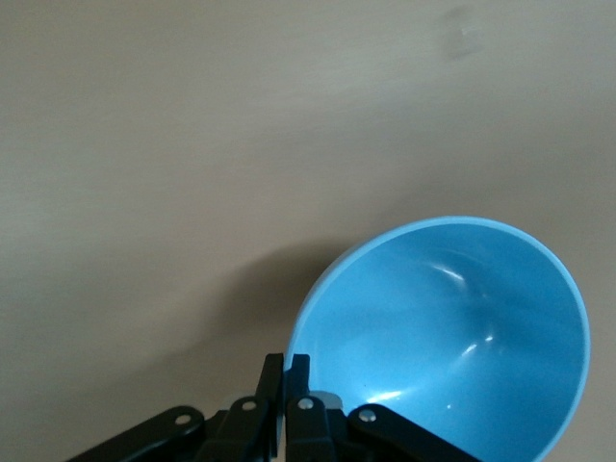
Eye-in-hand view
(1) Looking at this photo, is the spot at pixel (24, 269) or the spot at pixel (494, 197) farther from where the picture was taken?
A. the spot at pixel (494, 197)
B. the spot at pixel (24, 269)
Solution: A
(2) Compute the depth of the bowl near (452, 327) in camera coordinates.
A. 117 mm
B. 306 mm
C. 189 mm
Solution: C
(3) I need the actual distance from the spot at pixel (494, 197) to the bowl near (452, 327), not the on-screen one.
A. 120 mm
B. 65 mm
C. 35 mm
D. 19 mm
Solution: A
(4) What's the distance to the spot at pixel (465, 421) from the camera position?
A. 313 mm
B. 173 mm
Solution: B
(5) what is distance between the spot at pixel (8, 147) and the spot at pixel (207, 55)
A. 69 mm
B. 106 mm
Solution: B
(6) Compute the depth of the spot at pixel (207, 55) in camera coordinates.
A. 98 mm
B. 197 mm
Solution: B
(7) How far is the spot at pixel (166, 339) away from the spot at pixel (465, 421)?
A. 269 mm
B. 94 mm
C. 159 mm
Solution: C
